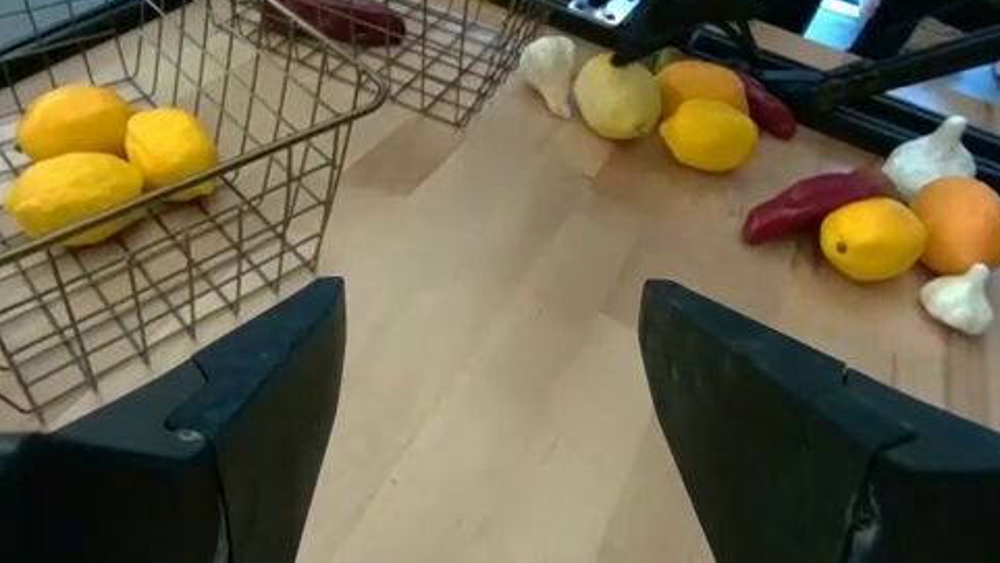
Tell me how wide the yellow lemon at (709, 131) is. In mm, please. I'd put it at 62 millimetres.
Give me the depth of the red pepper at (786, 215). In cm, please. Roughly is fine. 44 centimetres.
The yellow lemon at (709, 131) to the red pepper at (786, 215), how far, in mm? approx 78 millimetres
